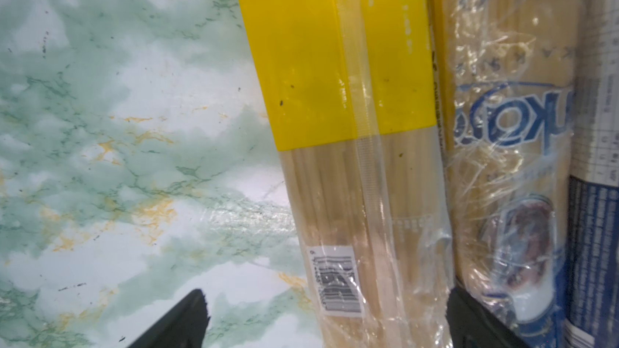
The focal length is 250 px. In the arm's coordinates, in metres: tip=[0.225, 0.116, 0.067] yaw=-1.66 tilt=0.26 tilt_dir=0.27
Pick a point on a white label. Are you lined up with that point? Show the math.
White label: at (334, 265)
Spot straight below the gripper: (325, 263)
Offset right in the picture ≈ 0.004 m
Offset up in the picture ≈ -0.001 m
Picture right, in the arm's axes = (cos(yaw), sin(yaw)) = (cos(-1.66), sin(-1.66)) = (-0.089, -0.996)
Picture up, in the arm's axes = (-sin(yaw), cos(yaw)) = (0.996, -0.089)
Move = offset right · picture right + offset up · picture up = 0.004 · (-0.089, -0.996) + (-0.001) · (0.996, -0.089) = (-0.001, -0.004) m
Target = tip + move = (0.225, 0.116) + (-0.001, -0.004) = (0.224, 0.112) m
Distance to move = √((-0.001)² + (-0.004)²) = 0.004 m
Lined up (within 0.02 m)? 0.004 < 0.02, so yes
